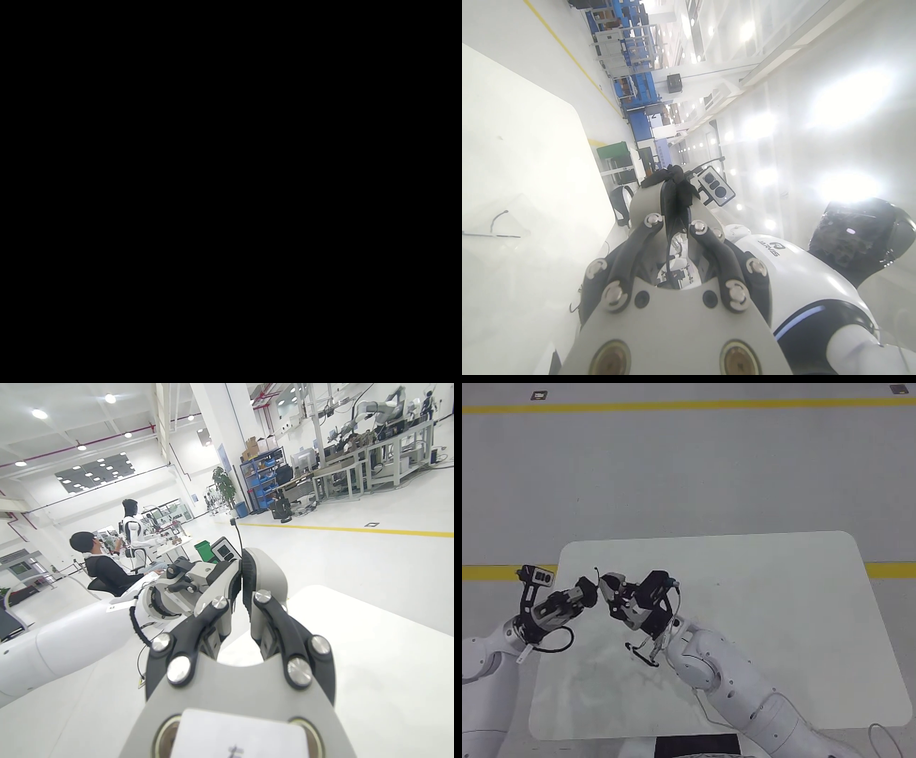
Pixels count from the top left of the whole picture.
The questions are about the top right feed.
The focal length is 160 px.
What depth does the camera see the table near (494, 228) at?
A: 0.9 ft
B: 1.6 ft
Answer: A
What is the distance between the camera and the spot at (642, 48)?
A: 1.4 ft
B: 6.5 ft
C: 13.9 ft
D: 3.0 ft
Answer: C
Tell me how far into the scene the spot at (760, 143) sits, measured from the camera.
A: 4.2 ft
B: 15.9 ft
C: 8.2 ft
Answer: B
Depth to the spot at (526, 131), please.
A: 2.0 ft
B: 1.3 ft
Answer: B
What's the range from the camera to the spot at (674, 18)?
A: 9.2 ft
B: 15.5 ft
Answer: B
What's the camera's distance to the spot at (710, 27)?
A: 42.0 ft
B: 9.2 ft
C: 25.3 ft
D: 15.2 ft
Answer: D
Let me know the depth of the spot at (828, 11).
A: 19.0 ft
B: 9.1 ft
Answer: B
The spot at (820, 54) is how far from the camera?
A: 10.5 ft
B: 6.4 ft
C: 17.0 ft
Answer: A
